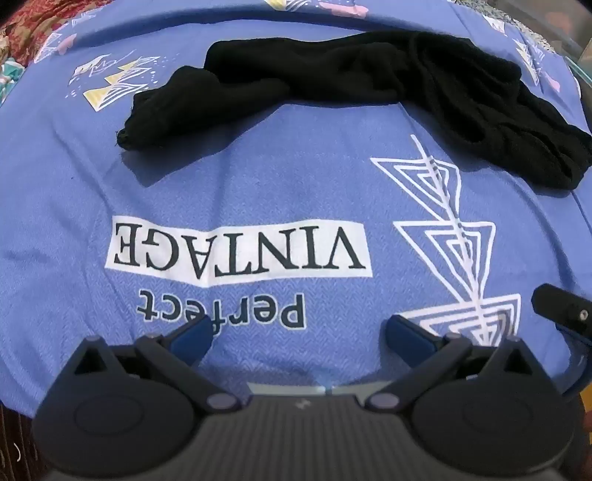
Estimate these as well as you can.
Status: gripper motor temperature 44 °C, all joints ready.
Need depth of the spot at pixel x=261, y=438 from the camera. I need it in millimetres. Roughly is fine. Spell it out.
Forty-eight millimetres.
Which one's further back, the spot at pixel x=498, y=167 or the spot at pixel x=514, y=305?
The spot at pixel x=498, y=167.
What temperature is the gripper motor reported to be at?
The gripper motor is reported to be at 44 °C.
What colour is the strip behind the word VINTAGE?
The strip behind the word is white.
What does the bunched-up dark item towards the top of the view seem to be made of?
It seems to be made of soft fabric.
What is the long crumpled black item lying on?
On the blue printed sheet
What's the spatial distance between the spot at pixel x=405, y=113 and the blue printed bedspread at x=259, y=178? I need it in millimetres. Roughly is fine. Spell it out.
One hundred sixty-nine millimetres.
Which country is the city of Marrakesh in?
Morocco
